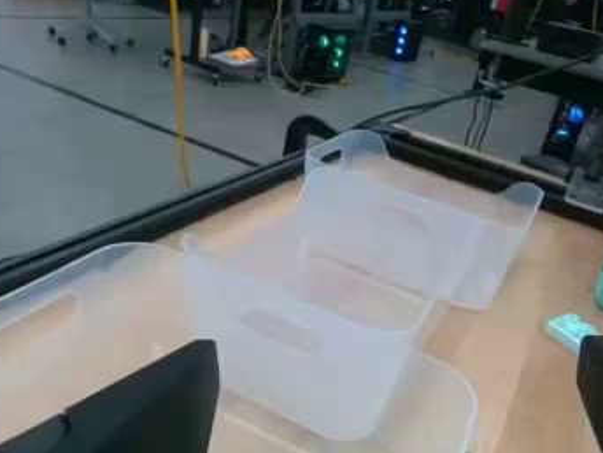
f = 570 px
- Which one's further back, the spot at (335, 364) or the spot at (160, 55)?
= spot at (160, 55)
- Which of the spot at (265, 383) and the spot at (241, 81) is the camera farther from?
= spot at (241, 81)
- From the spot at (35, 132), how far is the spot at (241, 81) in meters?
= 2.04
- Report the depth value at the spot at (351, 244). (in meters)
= 0.47
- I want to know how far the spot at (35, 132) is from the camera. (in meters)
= 3.00
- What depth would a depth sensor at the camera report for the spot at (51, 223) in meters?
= 2.20
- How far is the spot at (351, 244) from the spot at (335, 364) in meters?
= 0.21
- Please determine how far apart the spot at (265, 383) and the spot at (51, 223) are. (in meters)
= 2.11
